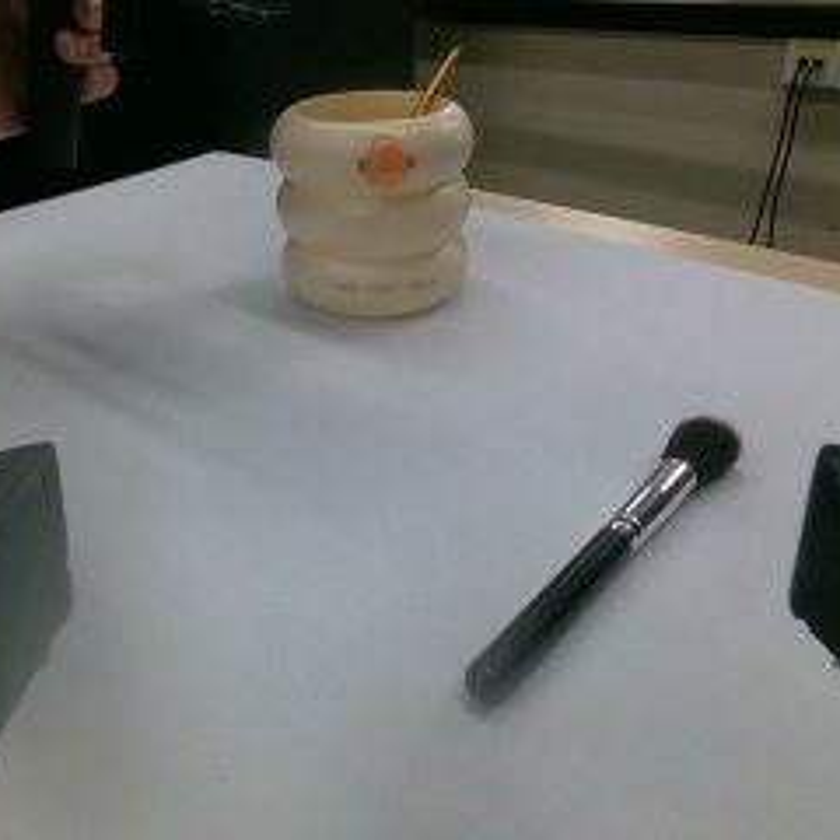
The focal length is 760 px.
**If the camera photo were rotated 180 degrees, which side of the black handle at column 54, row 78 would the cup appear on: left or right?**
Left

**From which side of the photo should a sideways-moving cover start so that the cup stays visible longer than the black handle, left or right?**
Left

